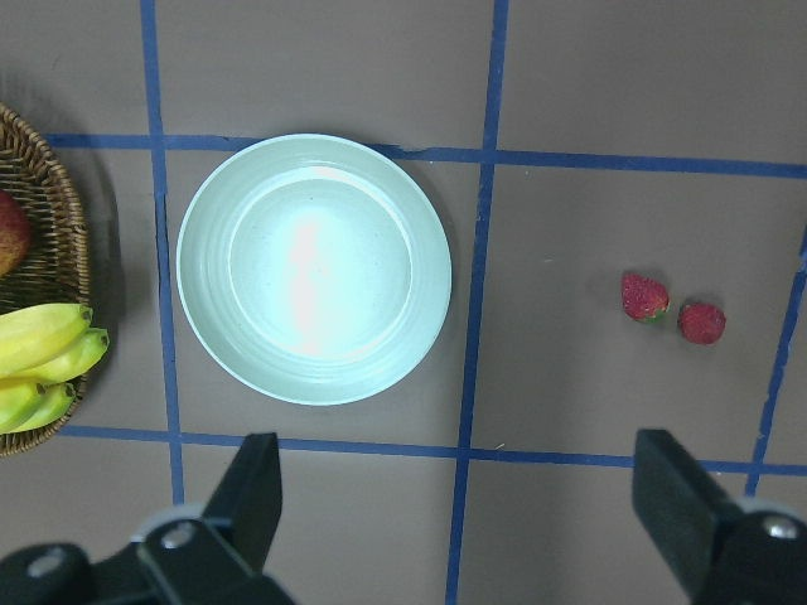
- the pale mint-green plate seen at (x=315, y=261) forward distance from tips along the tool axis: 27.9 centimetres
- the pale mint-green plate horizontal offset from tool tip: 8.9 centimetres left
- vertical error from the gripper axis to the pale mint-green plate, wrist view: 1.0 centimetres up
